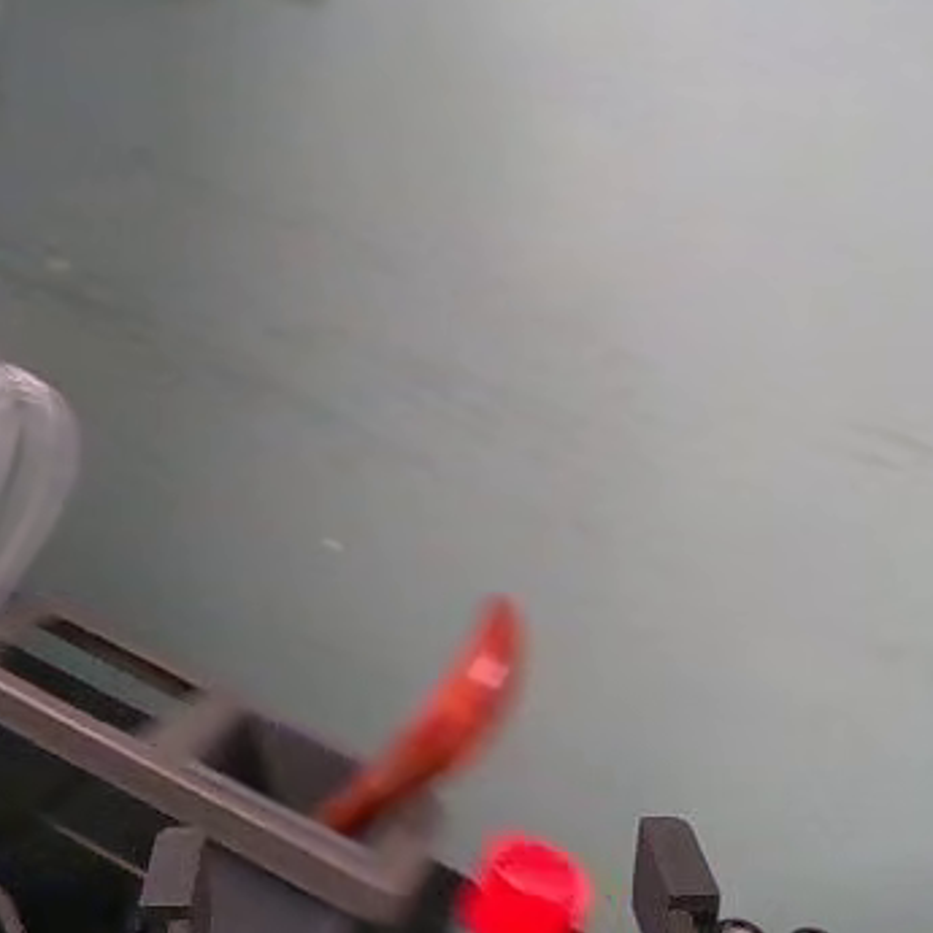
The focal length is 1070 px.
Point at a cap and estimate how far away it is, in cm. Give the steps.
Pixel: (528, 901)
Endpoints: (477, 878), (579, 929)
Size in pixels = sqrt((579 - 477)**2 + (929 - 878)**2) = 114 px
Physical size ~ 3.0 cm
Distance = focal length * physical size / size in pixels = 1070 * 3.0 / 114 = 28.2 cm
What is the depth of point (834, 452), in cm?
75.8
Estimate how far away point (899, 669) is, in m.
0.764
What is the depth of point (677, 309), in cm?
77.9
